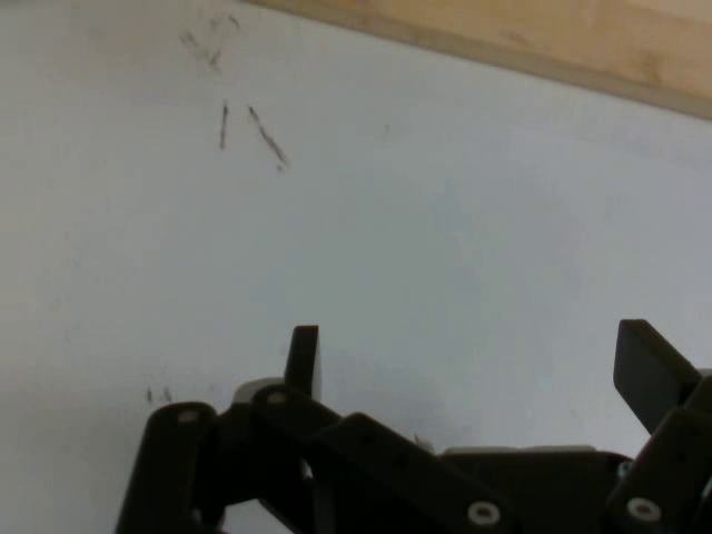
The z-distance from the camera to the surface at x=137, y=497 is 10.4 centimetres.
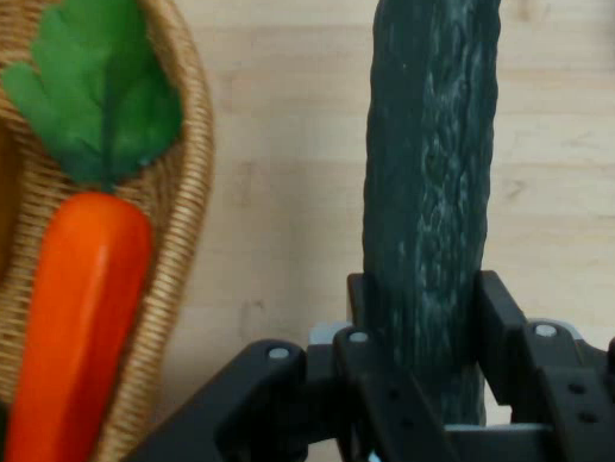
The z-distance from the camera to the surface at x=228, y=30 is 38.3 centimetres.
